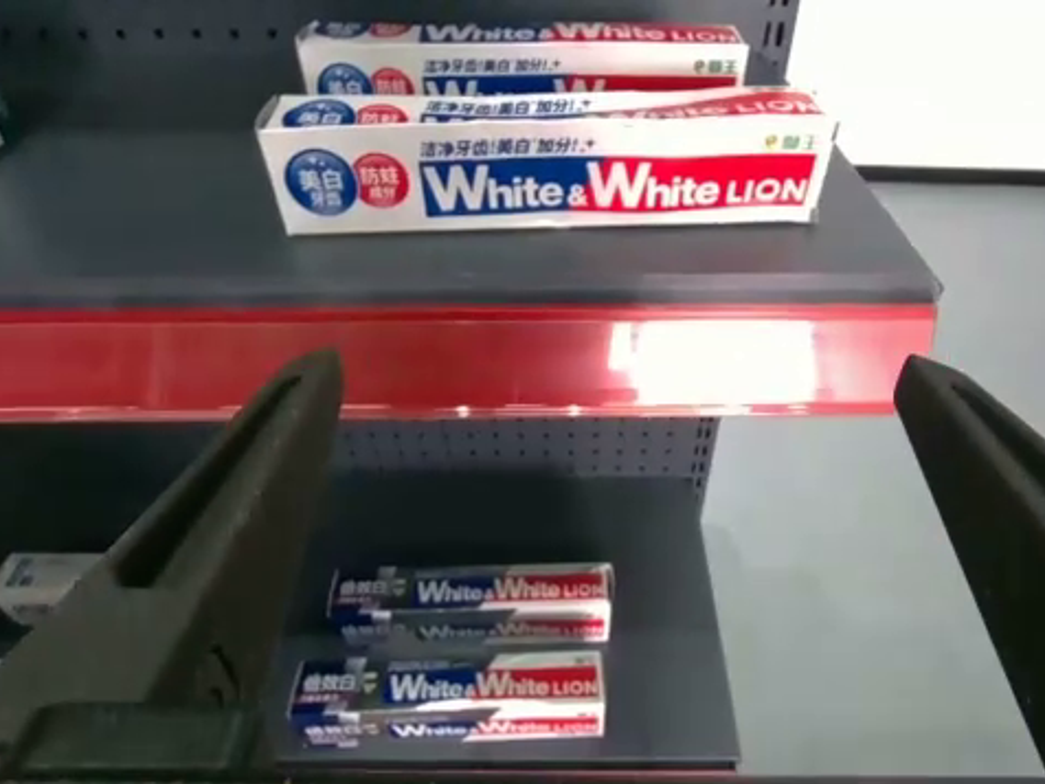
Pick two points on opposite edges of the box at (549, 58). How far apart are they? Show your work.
Physical size: about 20.9 cm
Endpoints: (299, 58), (745, 58)
Size in the image = 745 - 299 = 446 px
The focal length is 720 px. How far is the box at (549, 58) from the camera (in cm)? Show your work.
Depth = focal length * physical size / size in the image = 720 * 20.9 / 446 = 33.7 cm
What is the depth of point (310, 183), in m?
0.27
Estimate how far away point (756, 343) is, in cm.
25.3
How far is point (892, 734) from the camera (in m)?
1.03
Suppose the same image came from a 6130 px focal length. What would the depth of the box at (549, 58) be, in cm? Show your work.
Depth = focal length * physical size / size in the image = 6130 * 20.9 / 446 = 287.3 cm
